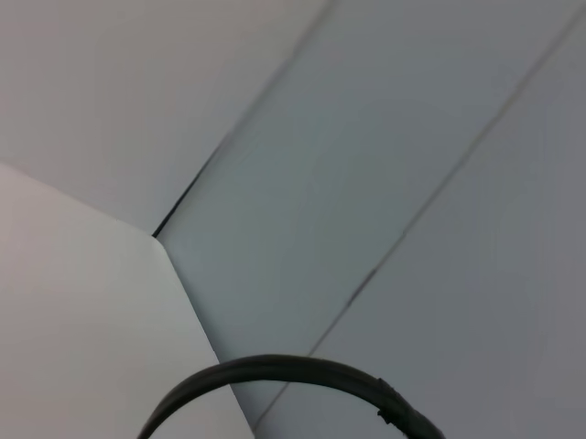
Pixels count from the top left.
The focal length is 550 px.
Operator: Need depth of pixel x=325, y=158 from the camera.
Robot: 0.661 m.
Operator: Which of these is closer to the viewer: pixel x=112, y=231 or pixel x=289, y=347?
Robot: Pixel x=289, y=347.
Operator: From this vantage point, how far off is pixel x=337, y=25?
Robot: 0.756 m.
Operator: what depth is pixel x=260, y=69 at
Robot: 0.802 m.
